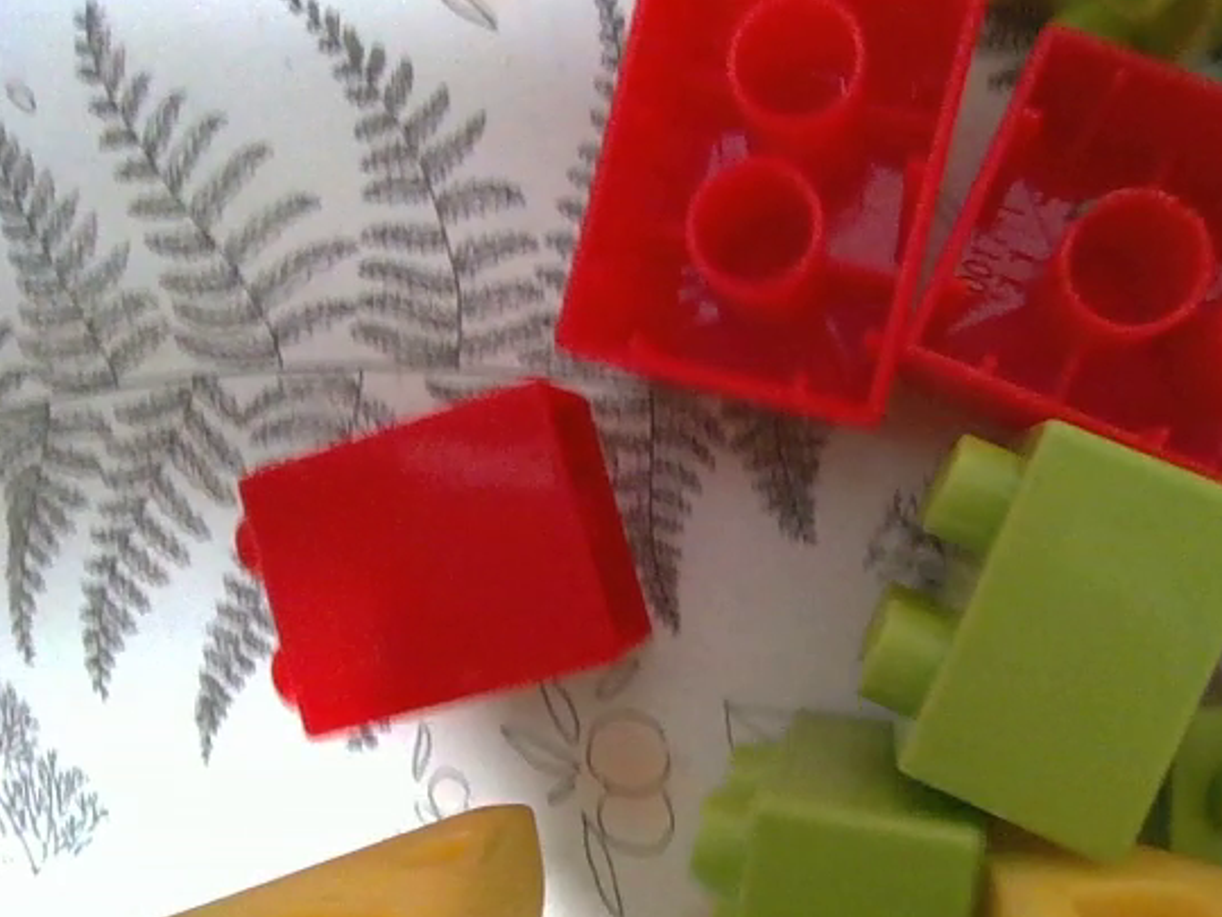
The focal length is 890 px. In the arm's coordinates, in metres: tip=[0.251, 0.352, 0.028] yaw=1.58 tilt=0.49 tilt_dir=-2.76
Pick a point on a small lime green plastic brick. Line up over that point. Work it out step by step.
Small lime green plastic brick: at (840, 868)
Going straight down, the gripper lands at: (735, 843)
Offset right in the image ≈ 0.012 m
Offset up in the image ≈ 0.006 m, after correcting for the viewing angle (in raw pixels, the point is below the landing spot)
Image right, in the arm's axes = (cos(yaw), sin(yaw)) = (cos(1.58), sin(1.58)) = (-0.009, 1.000)
Image up, in the arm's axes = (-sin(yaw), cos(yaw)) = (-1.000, -0.009)
Move = offset right * image right + offset up * image up = 0.012 * (-0.009, 1.000) + 0.006 * (-1.000, -0.009) = (-0.006, 0.012) m
New position = tip + move = (0.251, 0.352) + (-0.006, 0.012) = (0.245, 0.364) m
Length of the move = sqrt((-0.006)^2 + 0.012^2) = 0.013 m
Already lined up (within 0.02 m)? 0.013 < 0.02, so yes
